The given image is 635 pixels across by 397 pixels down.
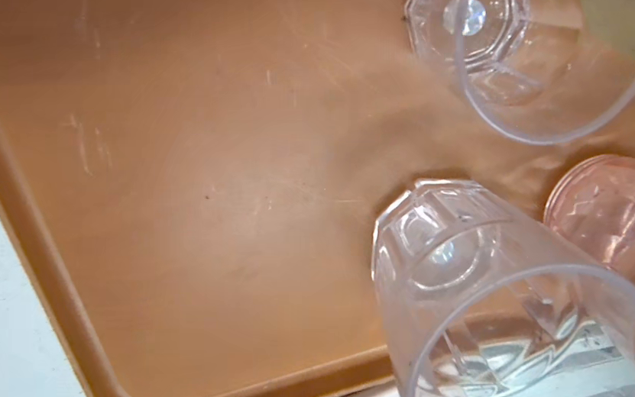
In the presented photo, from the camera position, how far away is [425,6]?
0.663ft

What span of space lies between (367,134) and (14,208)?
0.151 metres

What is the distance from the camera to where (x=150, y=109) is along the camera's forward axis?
0.679ft

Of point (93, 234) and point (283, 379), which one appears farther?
point (283, 379)

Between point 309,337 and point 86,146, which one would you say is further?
point 309,337

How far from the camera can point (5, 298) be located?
23.3 cm

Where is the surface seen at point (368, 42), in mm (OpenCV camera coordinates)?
(21, -61, 209)

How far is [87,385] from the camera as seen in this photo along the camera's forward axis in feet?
0.790

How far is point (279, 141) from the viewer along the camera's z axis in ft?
0.718

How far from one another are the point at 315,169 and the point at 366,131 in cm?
2.7

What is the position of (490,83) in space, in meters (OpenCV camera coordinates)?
(0.074, -0.046, 0.219)

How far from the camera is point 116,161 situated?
21.3cm

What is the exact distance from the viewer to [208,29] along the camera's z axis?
199mm

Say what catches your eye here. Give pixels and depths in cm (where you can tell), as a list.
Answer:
- clear glass [513,337]
- tray [44,36]: 19.2 cm

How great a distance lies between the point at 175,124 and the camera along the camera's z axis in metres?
0.211

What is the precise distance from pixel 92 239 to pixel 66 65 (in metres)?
0.071

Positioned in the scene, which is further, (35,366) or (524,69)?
(35,366)

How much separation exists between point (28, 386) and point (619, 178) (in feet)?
0.937
